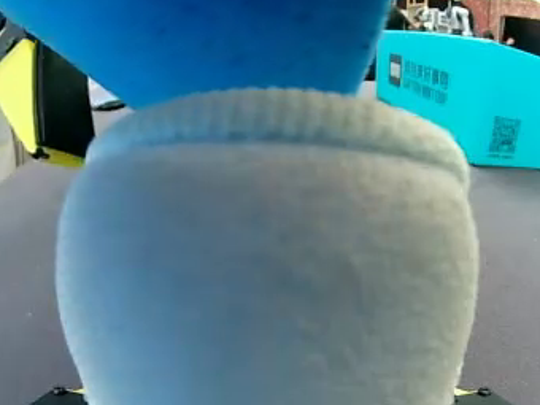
Q: Based on this photo, what's the distance between the spot at (485, 156) and the spot at (208, 269)? In m, please.
A: 0.372 metres
Q: Tell me if the spot at (453, 2) is farther away than the spot at (485, 156). Yes or no?
A: Yes
Q: What is the Euclidean distance between the spot at (453, 2) and the spot at (11, 370)? In m, please.
A: 4.911 metres
